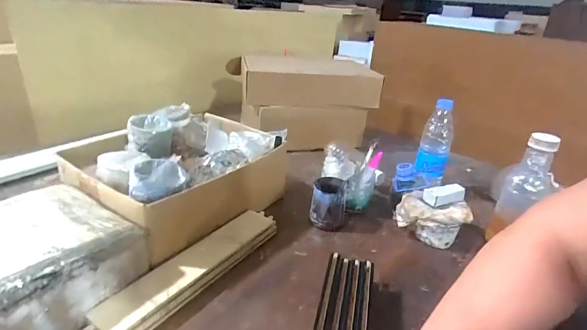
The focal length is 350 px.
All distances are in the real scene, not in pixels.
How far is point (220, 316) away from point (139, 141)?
315mm

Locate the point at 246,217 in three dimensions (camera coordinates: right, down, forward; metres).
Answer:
(-0.079, 0.090, 0.591)

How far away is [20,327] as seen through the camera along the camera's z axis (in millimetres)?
345

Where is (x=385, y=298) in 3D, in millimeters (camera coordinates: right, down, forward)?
(133, 195, 505)

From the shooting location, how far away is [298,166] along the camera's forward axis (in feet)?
2.793

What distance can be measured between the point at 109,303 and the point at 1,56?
30.76 inches

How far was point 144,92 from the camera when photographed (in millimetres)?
1161

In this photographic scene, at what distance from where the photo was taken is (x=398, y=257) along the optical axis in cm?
57.8

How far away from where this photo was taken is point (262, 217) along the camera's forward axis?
1.985 feet

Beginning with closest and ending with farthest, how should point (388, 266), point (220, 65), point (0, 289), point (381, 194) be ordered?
point (0, 289) → point (388, 266) → point (381, 194) → point (220, 65)

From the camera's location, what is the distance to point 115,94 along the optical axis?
1143mm

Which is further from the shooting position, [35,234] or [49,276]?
[35,234]

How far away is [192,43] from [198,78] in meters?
0.121

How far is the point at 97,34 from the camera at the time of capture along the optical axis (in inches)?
40.49

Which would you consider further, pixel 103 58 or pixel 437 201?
pixel 103 58

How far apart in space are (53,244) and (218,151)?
268 mm

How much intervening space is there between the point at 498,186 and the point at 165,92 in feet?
3.358

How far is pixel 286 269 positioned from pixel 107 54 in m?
0.927

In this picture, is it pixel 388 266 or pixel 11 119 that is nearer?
pixel 388 266

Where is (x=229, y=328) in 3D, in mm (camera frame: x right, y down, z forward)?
(-80, 203, 431)

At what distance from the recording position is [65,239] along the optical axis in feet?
1.335

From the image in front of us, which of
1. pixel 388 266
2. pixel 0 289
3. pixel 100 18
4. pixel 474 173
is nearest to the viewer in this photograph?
pixel 0 289

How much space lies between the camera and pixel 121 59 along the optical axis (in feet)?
3.560
